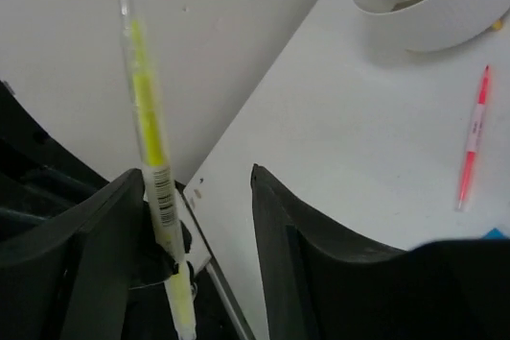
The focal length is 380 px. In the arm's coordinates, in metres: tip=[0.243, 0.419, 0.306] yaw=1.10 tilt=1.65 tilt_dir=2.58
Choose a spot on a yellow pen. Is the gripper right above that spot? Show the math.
Yellow pen: pixel (144, 87)
Where the gripper would land: (486, 334)
Offset right in the picture ≈ 0.026 m (measured parallel to the ground, though from here the point appears left of the landing spot)
Offset up in the picture ≈ -0.006 m (measured parallel to the ground, though from here the point appears above the landing spot)
Picture right, in the arm's axes = (cos(yaw), sin(yaw)) = (cos(1.10), sin(1.10)) = (0.454, 0.891)
Picture up, in the arm's axes = (-sin(yaw), cos(yaw)) = (-0.891, 0.454)
Move = offset right × picture right + offset up × picture up = 0.026 × (0.454, 0.891) + (-0.006) × (-0.891, 0.454) = (0.017, 0.020) m
New position = tip + move = (0.243, 0.419) + (0.017, 0.020) = (0.260, 0.439) m
Distance to move = √(0.017² + 0.020²) = 0.026 m
Lined up (within 0.02 m)? 0.026 ≥ 0.02, so no
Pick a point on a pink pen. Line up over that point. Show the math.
Pink pen: pixel (480, 109)
Where the gripper would land: (486, 334)
Offset right in the picture ≈ 0.088 m
Offset up in the picture ≈ 0.168 m
Picture right, in the arm's axes = (cos(yaw), sin(yaw)) = (cos(1.10), sin(1.10)) = (0.454, 0.891)
Picture up, in the arm's axes = (-sin(yaw), cos(yaw)) = (-0.891, 0.454)
Move = offset right × picture right + offset up × picture up = 0.088 × (0.454, 0.891) + 0.168 × (-0.891, 0.454) = (-0.110, 0.155) m
New position = tip + move = (0.243, 0.419) + (-0.110, 0.155) = (0.133, 0.574) m
Distance to move = √((-0.110)² + 0.155²) = 0.190 m
Lined up before moving (within 0.02 m)? 0.190 ≥ 0.02, so no
